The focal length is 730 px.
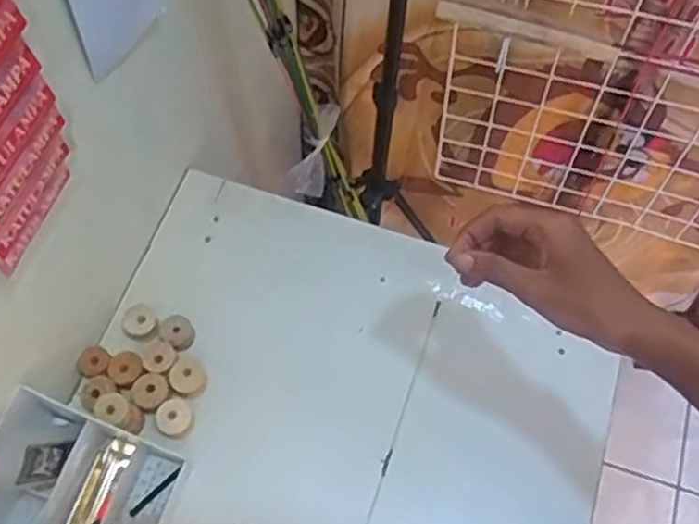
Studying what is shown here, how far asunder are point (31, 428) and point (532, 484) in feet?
1.475

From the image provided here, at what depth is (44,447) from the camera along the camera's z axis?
59.8 cm

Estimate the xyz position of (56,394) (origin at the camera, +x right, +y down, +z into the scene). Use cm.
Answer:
(-26.8, 12.2, 65.8)

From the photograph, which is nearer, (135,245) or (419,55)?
(135,245)

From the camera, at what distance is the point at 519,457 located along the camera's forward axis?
2.240ft

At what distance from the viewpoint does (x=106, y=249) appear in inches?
27.46

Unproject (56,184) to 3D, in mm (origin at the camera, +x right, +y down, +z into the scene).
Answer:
(-222, -59, 545)

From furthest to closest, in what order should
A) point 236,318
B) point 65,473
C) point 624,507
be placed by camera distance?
point 624,507
point 236,318
point 65,473

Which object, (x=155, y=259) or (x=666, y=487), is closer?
(x=155, y=259)

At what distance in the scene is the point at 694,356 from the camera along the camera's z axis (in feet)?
1.472

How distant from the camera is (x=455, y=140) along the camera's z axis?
3.453 feet

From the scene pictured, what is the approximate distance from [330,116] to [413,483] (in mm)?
397

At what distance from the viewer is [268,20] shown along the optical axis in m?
0.673

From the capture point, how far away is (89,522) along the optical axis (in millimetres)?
643

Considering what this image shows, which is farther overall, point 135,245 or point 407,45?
point 407,45

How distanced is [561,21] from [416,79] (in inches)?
13.29

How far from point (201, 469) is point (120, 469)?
7.5 centimetres

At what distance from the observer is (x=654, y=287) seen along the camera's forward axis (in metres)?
1.329

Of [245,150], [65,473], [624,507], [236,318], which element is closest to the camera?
[65,473]

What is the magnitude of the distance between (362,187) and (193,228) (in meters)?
0.412

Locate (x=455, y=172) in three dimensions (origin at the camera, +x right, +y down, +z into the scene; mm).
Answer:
(158, -133, 1090)

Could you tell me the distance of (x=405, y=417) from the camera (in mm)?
701

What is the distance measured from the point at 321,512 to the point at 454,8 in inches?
20.34
